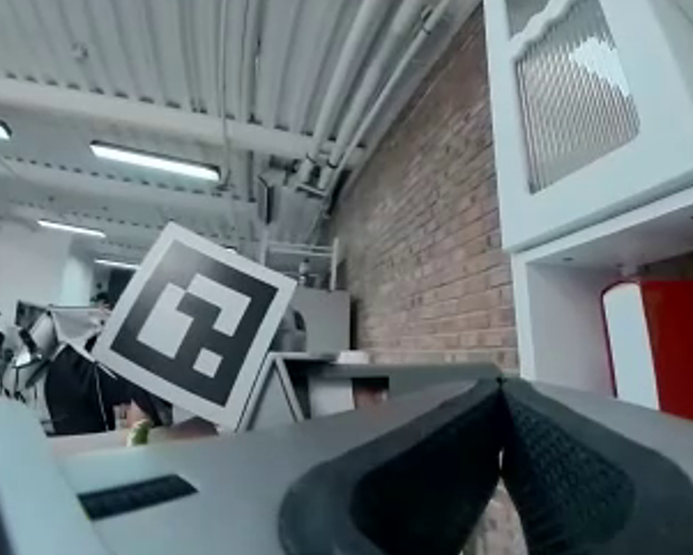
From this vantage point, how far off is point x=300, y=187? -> 325 cm, roughly.
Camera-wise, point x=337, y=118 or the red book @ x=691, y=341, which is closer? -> The red book @ x=691, y=341 is closer to the camera.
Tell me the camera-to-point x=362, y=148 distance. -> Somewhere near 274 cm.
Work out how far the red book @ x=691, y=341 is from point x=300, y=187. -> Somewhere around 324 cm.
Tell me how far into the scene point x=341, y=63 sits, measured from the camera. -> 167 cm, roughly.
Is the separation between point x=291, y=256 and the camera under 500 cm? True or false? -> true
